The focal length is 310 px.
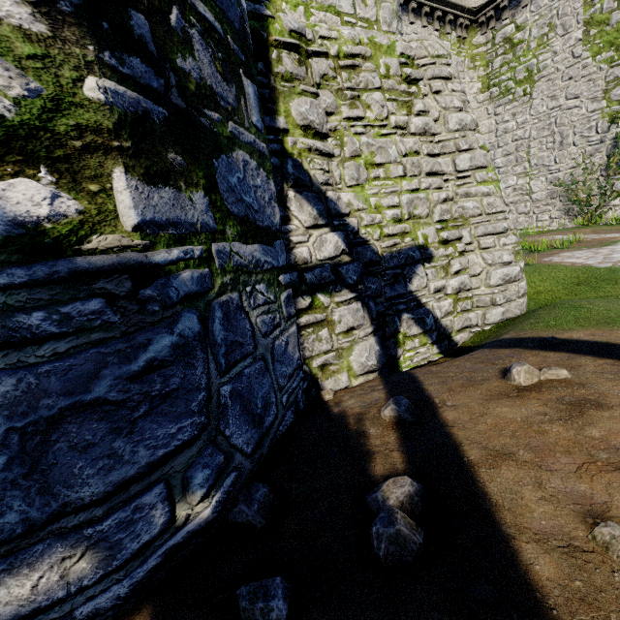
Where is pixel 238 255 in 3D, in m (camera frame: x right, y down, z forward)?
(-0.62, -0.47, 2.68)

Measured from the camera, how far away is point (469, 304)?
19.9 ft

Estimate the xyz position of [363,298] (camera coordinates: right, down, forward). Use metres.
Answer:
(0.86, -0.18, 4.98)

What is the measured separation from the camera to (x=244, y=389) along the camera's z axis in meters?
2.58

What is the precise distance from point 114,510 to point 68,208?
149cm

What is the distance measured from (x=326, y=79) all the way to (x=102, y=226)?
5.02 m

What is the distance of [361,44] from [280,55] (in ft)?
6.16

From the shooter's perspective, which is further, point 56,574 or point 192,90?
point 192,90

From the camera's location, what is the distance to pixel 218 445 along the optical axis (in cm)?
217

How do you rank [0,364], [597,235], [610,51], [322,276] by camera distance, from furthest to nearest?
[610,51]
[597,235]
[322,276]
[0,364]

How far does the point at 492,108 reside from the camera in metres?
19.2

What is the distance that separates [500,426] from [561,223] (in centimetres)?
1924

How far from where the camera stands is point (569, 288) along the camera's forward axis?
7.31 m

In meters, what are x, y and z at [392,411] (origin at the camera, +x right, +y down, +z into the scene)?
(0.78, 0.95, 2.91)

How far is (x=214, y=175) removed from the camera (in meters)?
2.41

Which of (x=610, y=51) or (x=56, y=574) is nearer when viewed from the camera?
(x=56, y=574)

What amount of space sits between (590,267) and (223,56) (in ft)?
31.6

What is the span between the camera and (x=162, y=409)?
1764 mm

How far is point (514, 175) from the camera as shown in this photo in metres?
19.0

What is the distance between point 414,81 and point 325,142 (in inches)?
99.1

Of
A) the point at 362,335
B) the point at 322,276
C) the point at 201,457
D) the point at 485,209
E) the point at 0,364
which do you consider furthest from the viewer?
the point at 485,209

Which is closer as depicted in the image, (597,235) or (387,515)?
(387,515)

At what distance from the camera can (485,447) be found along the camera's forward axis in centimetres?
229
